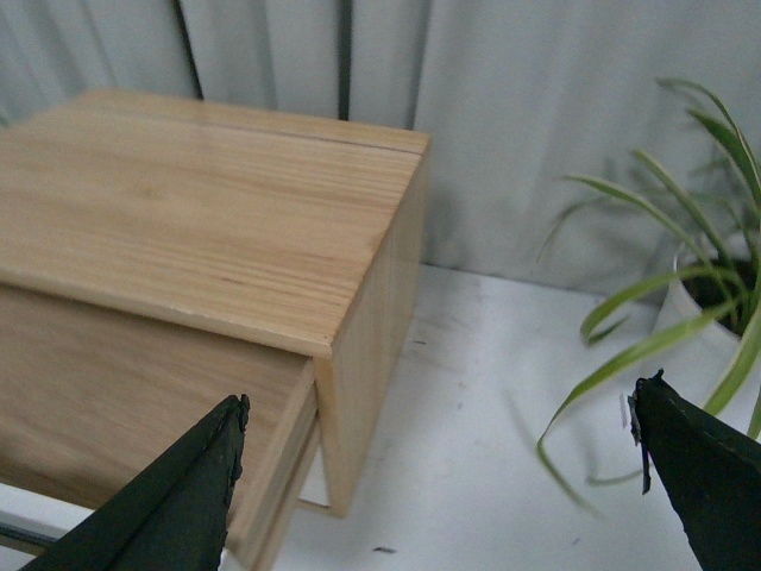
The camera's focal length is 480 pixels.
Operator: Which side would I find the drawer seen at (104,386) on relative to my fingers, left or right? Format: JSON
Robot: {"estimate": "left"}
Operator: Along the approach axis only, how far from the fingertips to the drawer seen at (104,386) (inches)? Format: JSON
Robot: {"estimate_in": 6.4}
